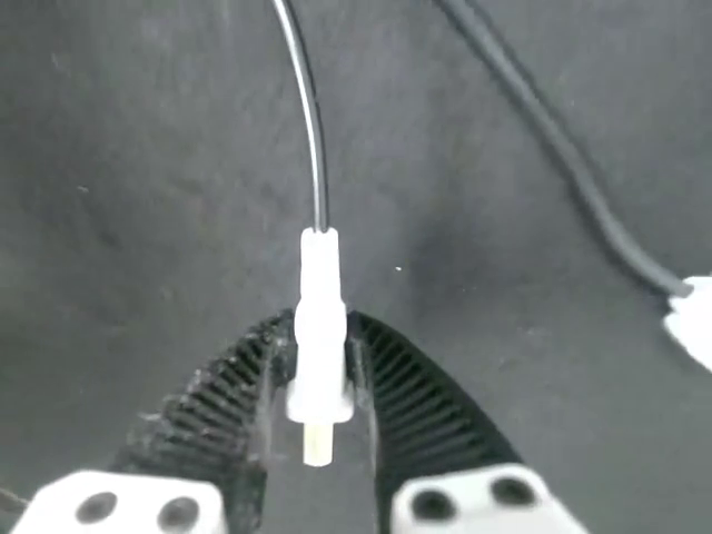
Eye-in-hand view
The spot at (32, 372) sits 186 mm from the camera.
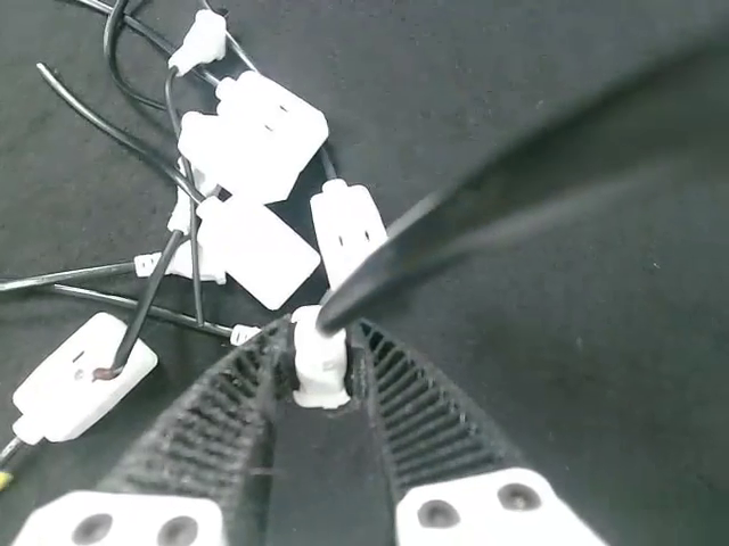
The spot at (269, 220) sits 227 mm from the camera.
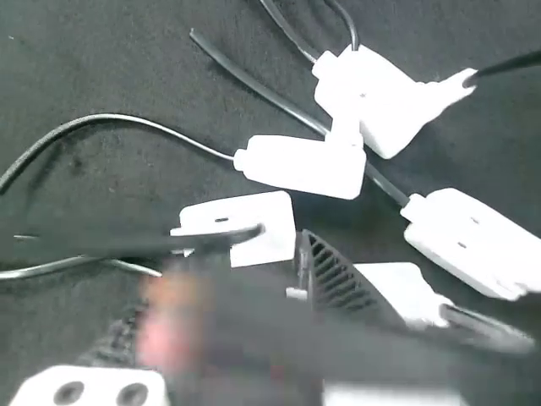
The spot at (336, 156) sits 167 mm from the camera.
